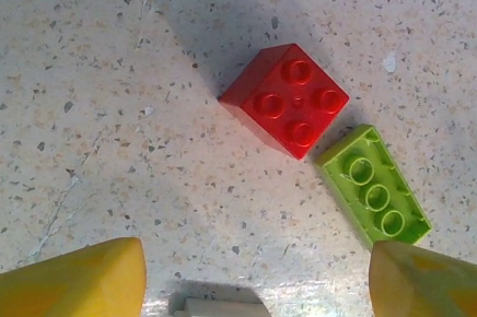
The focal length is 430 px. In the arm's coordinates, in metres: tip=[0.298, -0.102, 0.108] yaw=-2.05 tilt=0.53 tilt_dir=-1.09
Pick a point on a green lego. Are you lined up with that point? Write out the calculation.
Green lego: at (373, 194)
Spot straight below the gripper: (185, 175)
Offset right in the picture ≈ 0.089 m
Offset up in the picture ≈ -0.013 m
Picture right, in the arm's axes = (cos(yaw), sin(yaw)) = (cos(-2.05), sin(-2.05)) = (-0.461, -0.887)
Picture up, in the arm's axes = (-sin(yaw), cos(yaw)) = (0.887, -0.461)
Move = offset right × picture right + offset up × picture up = 0.089 × (-0.461, -0.887) + (-0.013) × (0.887, -0.461) = (-0.053, -0.073) m
New position = tip + move = (0.298, -0.102) + (-0.053, -0.073) = (0.245, -0.175) m
Distance to move = √((-0.053)² + (-0.073)²) = 0.090 m
Lined up (within 0.02 m)? 0.090 ≥ 0.02, so no
